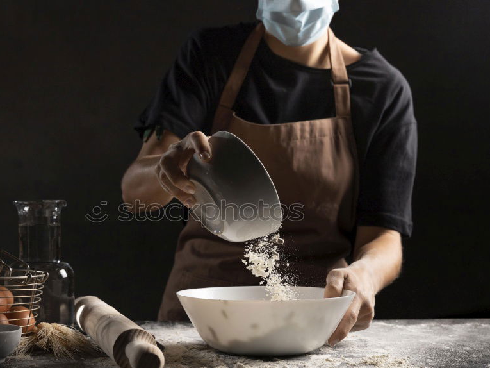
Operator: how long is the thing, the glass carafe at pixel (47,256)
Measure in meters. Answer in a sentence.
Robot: The overall length of the glass carafe at pixel (47,256) works out to 0.21m.
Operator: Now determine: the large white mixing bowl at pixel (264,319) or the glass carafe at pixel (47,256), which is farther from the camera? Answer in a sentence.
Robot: Given the large white mixing bowl at pixel (264,319) and the glass carafe at pixel (47,256), the farther one from the lens is the glass carafe.
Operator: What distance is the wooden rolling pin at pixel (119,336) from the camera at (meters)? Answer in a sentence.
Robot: The wooden rolling pin at pixel (119,336) has a depth from the camera of 1.32m.
